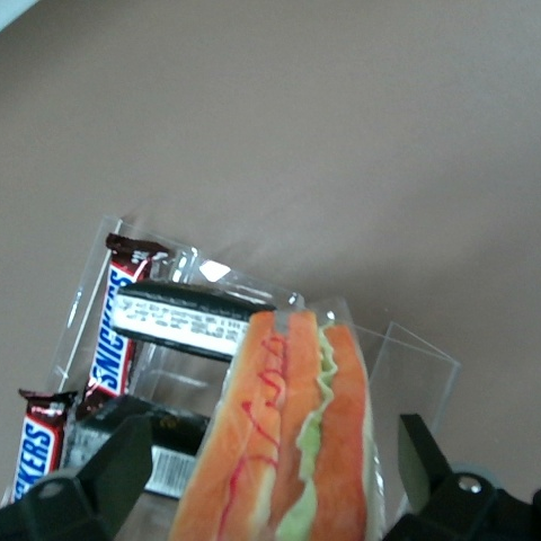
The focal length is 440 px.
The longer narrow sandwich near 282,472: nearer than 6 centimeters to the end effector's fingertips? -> yep
